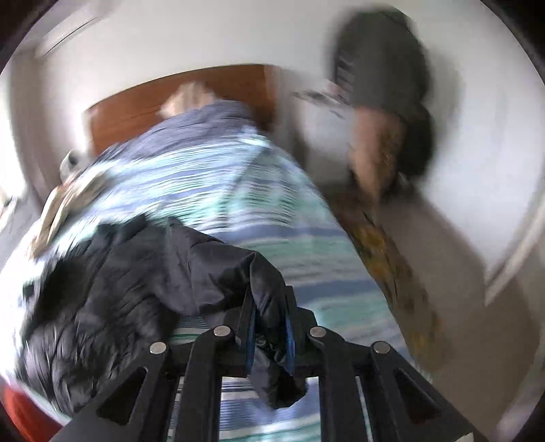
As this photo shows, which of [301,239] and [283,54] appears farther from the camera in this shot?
[283,54]

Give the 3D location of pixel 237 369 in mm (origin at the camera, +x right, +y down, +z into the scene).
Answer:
(-12, 51, 68)

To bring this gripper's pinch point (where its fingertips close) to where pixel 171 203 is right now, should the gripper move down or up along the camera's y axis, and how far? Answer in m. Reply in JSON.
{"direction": "up", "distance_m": 0.153}

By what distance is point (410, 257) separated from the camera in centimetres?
116.2

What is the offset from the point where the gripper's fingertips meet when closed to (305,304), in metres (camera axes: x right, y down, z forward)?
(0.065, 0.092, 0.244)

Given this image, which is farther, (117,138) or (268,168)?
(117,138)

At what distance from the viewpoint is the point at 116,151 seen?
1.350 metres

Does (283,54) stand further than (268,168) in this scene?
Yes

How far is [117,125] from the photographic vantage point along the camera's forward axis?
129.7 cm

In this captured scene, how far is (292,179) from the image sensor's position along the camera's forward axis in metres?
0.872

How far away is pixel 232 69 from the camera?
1.281 metres

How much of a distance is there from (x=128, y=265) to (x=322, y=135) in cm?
153.3

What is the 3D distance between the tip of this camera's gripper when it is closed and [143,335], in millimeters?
326

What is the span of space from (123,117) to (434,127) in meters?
2.625

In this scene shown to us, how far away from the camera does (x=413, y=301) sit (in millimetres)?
921

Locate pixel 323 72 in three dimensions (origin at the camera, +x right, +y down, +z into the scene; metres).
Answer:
(0.496, -1.502, 1.458)

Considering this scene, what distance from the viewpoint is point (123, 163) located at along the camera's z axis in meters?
1.142

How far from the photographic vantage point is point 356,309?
38.3cm

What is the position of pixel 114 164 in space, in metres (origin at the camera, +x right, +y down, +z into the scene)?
(-1.118, -0.513, 1.151)

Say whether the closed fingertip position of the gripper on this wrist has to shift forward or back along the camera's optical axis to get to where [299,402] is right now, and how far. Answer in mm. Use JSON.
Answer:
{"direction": "forward", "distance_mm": 96}

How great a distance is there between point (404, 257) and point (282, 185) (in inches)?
38.29

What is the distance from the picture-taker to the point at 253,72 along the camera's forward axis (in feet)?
4.367

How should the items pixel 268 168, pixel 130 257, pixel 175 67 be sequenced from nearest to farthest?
pixel 130 257 < pixel 268 168 < pixel 175 67

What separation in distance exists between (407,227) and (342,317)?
1.429 metres

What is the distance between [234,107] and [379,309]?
60.79 inches

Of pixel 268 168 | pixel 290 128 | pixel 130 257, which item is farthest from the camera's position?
pixel 290 128

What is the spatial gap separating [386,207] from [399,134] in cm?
72.3
